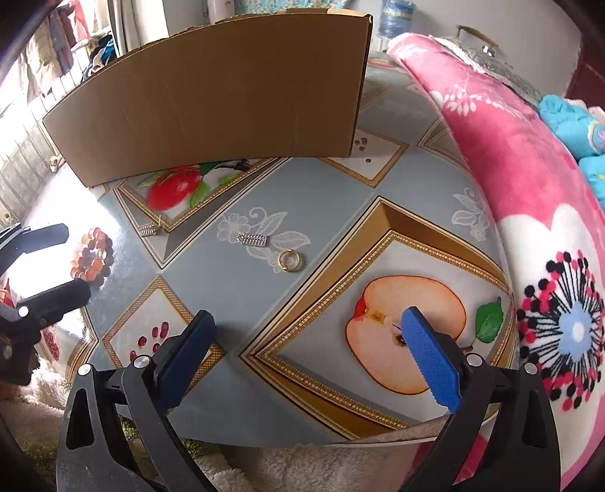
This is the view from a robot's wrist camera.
**what is distance of point column 384, row 143 to the camera**
About 180 millimeters.

**Looking at this photo, what's the depth of point column 453, row 138?**
I'd say 190 millimeters.

**Point column 379, row 133 vs point column 360, row 438: is the first one farther from the camera?**
Yep

**Distance of point column 409, row 368 from the lens?**
Looks like 97 millimeters.

**I want to know how far point column 346, row 390 is from the camera.**
Its depth is about 96 millimeters.

**What's the depth to point column 435, row 327?**
That's 103 millimeters.

**Q: distance between point column 409, row 368 and point column 346, row 390?**
I'd say 33 millimeters.

